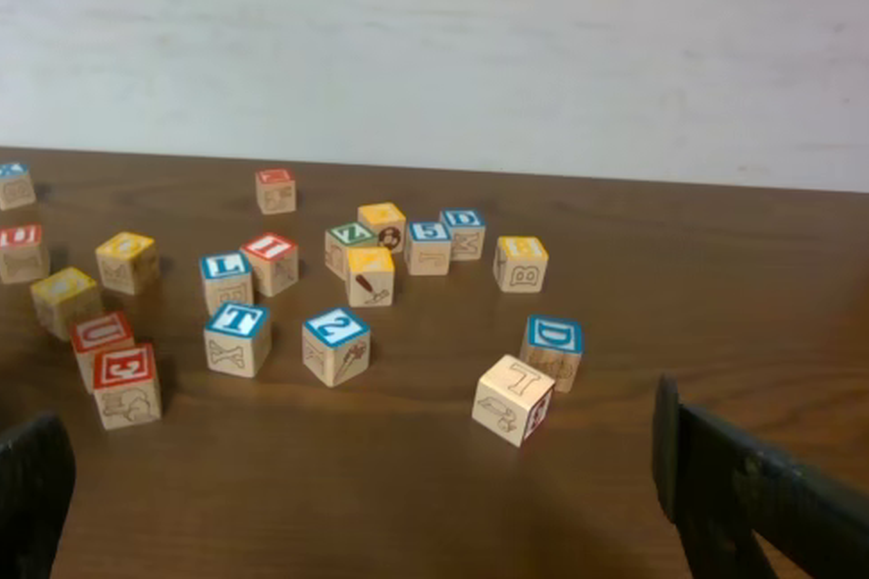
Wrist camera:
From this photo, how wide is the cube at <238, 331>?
0.038 meters
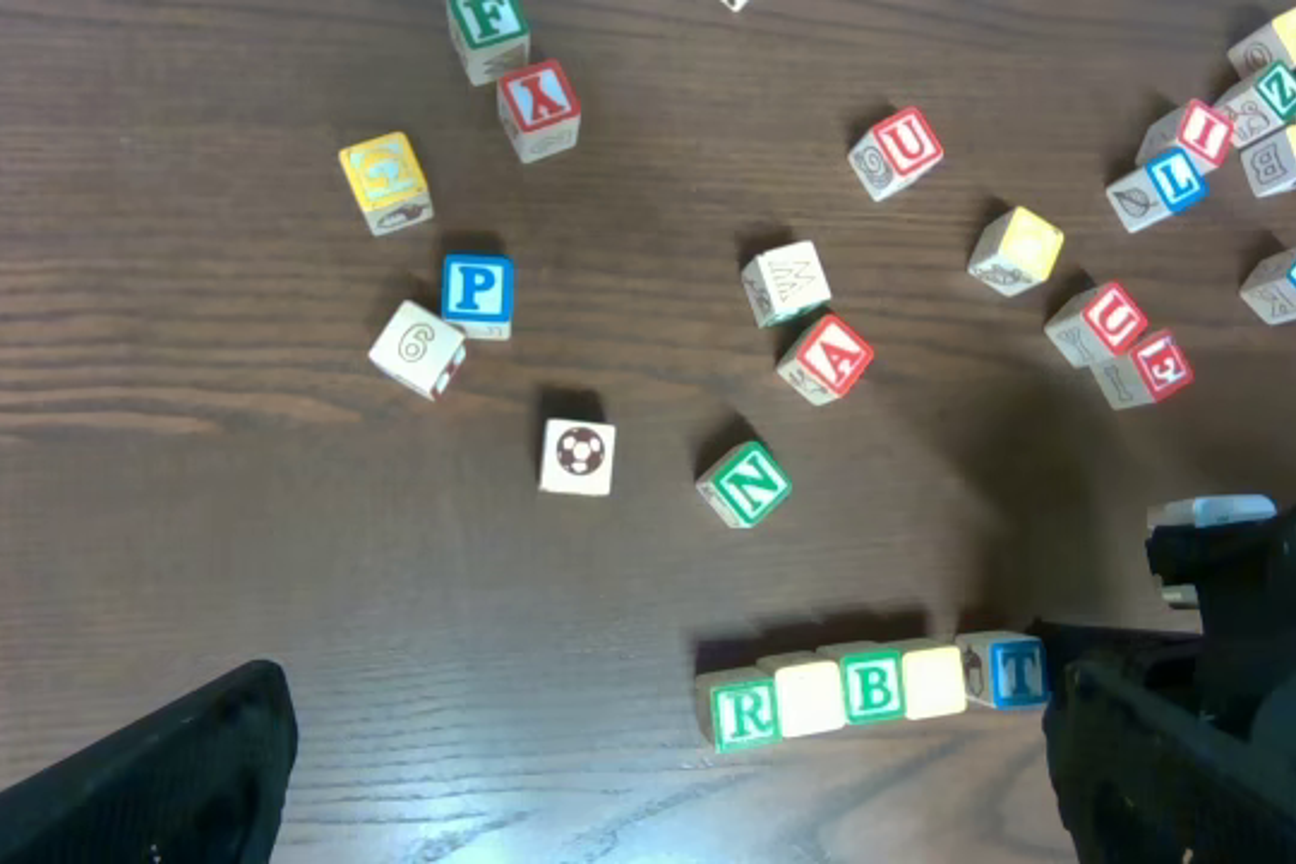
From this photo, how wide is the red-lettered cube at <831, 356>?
0.038 meters
